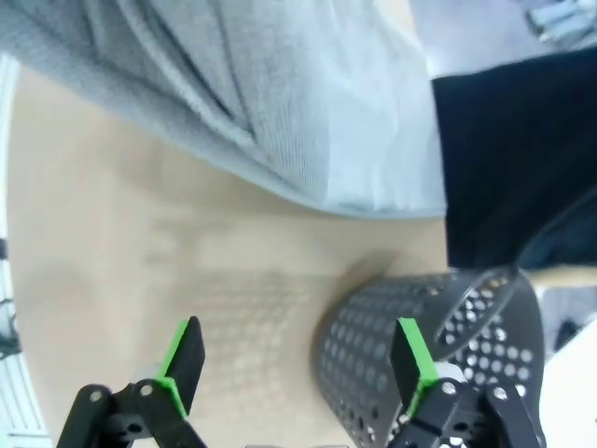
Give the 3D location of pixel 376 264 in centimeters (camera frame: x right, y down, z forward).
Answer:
(10.1, 4.3, 43.5)

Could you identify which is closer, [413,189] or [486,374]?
[486,374]

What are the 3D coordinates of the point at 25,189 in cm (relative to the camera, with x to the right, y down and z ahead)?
(-30.1, -4.7, 28.3)

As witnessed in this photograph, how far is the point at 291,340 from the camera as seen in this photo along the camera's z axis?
391mm

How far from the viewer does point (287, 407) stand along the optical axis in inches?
15.25

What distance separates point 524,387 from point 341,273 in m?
0.262

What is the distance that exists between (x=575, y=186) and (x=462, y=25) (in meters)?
2.006

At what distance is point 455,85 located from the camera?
0.464 m

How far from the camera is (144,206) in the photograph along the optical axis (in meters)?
0.335

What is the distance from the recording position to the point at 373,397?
10.04 inches

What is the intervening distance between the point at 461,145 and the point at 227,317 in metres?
0.398

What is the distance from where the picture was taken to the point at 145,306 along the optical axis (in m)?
0.333

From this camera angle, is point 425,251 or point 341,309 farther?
point 425,251

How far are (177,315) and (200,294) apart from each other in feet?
0.114

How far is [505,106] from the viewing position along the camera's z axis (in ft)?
1.224

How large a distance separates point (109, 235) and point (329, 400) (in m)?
0.308

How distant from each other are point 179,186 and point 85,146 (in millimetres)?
120

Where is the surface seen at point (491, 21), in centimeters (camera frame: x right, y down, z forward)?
(137.6, -151.3, 181.2)

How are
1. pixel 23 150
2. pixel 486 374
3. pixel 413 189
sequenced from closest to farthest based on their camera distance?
pixel 23 150 < pixel 486 374 < pixel 413 189

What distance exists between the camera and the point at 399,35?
0.445 meters

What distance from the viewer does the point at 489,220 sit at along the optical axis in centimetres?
42.5

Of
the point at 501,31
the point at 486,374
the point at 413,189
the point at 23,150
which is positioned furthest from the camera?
the point at 501,31
